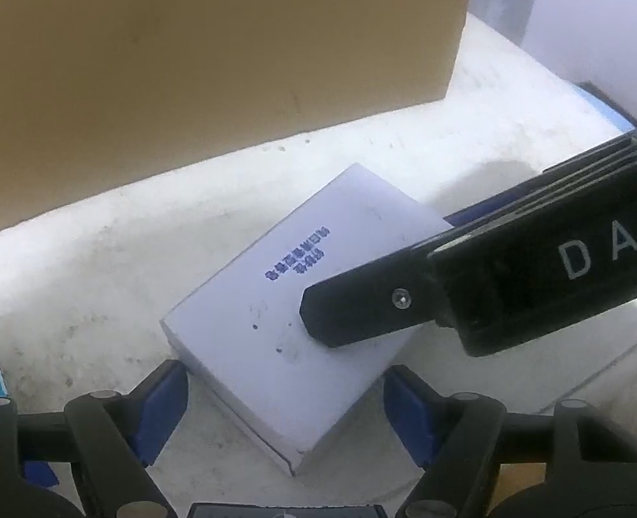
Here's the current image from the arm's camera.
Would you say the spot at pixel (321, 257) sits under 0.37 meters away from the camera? Yep
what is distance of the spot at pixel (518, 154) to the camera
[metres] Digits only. 0.282
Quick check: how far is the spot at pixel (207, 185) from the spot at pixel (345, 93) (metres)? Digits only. 0.100
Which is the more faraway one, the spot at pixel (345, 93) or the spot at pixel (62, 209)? spot at pixel (345, 93)
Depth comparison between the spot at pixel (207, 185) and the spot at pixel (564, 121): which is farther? spot at pixel (564, 121)
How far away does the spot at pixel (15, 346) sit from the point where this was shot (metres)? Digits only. 0.190
